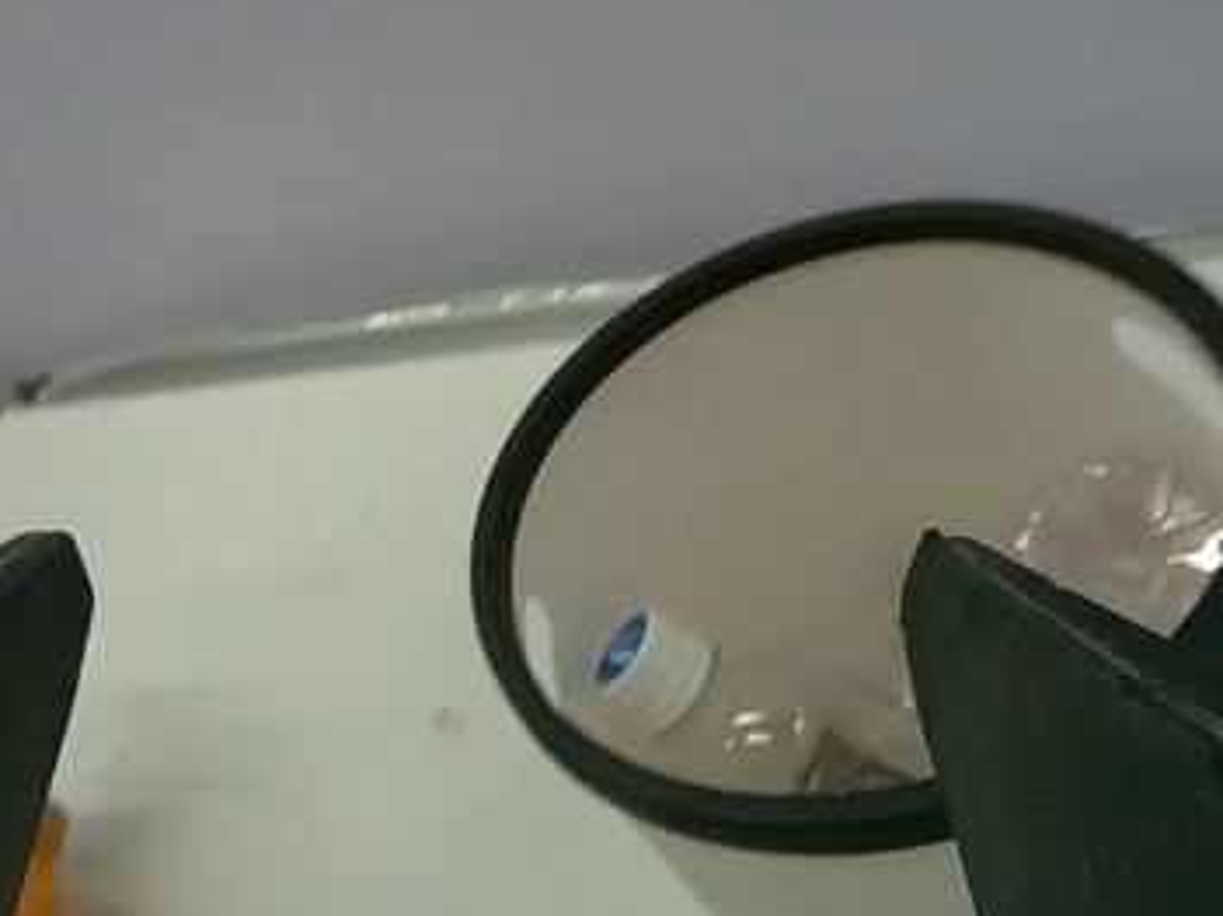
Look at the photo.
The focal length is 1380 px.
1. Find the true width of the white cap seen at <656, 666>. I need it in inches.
1.1
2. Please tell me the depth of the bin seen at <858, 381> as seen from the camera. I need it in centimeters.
41.1
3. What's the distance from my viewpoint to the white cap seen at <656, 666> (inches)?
14.9
